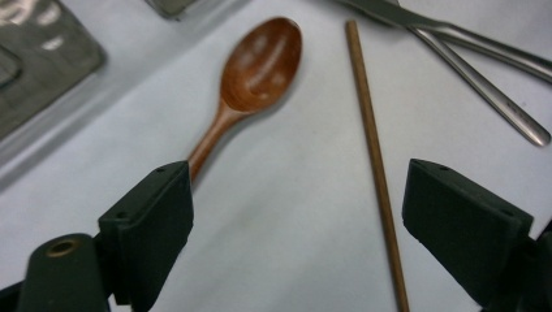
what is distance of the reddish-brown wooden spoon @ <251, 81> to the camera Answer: 167 mm
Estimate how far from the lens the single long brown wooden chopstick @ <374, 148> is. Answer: 175 mm
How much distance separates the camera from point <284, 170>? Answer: 173 mm
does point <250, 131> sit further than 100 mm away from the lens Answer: yes
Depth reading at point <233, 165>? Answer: 171 mm
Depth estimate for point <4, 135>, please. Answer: 162 mm
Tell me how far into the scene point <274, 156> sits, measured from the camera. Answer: 174 mm
